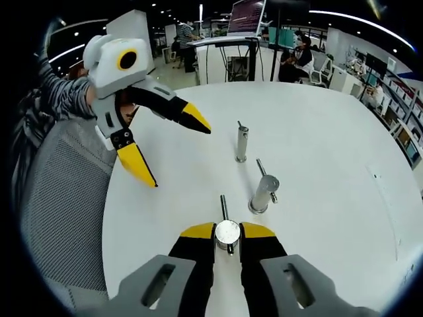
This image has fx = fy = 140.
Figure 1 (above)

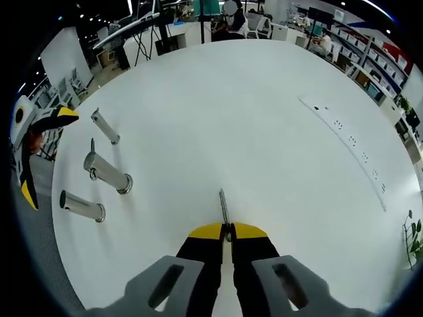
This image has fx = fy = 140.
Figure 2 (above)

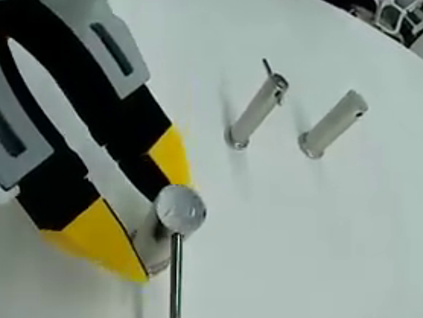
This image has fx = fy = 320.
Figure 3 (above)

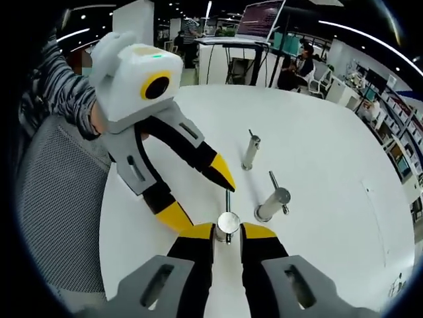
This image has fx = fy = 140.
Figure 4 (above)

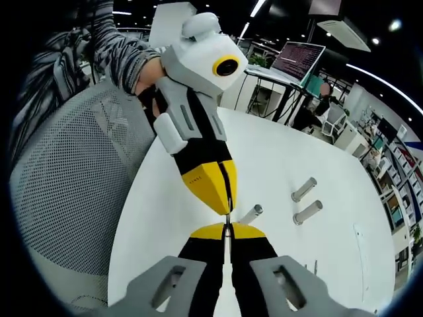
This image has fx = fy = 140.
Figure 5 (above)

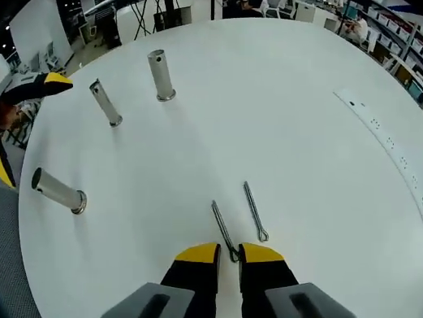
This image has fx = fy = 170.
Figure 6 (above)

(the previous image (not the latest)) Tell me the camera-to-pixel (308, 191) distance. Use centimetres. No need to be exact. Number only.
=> 23
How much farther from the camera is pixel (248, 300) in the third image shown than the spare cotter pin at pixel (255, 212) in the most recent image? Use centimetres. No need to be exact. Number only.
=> 4
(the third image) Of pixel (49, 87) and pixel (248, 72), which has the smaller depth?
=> pixel (49, 87)
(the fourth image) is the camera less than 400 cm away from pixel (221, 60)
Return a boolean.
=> True
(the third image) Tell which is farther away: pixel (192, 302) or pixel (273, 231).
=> pixel (273, 231)
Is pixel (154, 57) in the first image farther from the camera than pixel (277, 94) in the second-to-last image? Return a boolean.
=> True
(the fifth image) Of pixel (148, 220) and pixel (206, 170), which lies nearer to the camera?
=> pixel (206, 170)
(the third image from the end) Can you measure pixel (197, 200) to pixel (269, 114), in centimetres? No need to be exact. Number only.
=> 29
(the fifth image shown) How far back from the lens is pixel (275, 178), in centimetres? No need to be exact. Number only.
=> 30
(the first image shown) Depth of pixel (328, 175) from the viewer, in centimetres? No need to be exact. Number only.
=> 20
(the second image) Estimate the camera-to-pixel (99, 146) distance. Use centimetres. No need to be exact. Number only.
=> 17
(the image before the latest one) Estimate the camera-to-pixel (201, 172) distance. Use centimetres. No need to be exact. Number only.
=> 10
